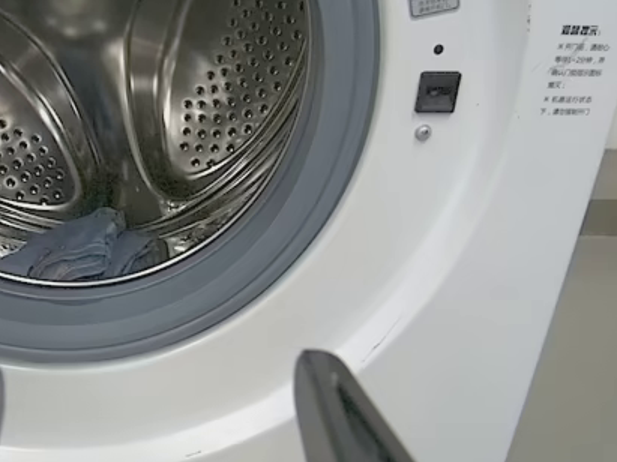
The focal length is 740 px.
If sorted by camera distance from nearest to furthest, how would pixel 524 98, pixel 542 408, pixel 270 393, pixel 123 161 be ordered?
1. pixel 524 98
2. pixel 270 393
3. pixel 123 161
4. pixel 542 408

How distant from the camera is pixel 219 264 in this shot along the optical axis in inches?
16.35

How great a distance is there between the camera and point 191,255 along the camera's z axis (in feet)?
1.409

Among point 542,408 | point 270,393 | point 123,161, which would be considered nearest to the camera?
point 270,393

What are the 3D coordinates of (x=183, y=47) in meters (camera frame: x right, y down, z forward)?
(-0.114, -0.167, 0.672)

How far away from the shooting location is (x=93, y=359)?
0.421 m

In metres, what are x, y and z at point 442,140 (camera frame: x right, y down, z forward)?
(0.068, -0.047, 0.408)

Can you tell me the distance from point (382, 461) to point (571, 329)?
1.045m

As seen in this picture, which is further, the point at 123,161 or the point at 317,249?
the point at 123,161

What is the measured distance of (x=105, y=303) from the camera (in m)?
0.419

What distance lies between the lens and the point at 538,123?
0.398 meters

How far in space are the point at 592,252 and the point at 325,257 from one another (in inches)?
38.08

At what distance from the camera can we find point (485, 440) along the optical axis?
19.66 inches

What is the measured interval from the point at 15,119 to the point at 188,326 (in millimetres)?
340

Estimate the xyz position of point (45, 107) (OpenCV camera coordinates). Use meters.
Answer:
(-0.240, -0.113, 0.652)

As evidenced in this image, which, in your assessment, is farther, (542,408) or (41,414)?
(542,408)

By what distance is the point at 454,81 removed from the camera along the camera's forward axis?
393 mm

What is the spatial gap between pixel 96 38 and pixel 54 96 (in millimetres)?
66

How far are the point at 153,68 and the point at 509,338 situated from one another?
15.56 inches

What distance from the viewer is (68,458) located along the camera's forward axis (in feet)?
1.437

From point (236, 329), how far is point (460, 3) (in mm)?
211

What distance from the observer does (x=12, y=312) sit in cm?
40.3
